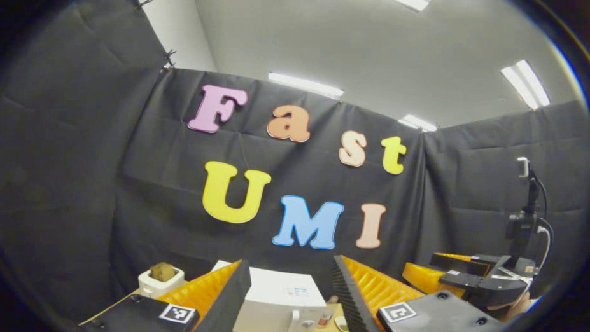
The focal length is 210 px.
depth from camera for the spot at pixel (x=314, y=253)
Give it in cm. 105.0
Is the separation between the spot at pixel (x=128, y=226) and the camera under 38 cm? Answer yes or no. no
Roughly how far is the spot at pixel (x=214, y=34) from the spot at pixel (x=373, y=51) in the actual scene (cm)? 284.4
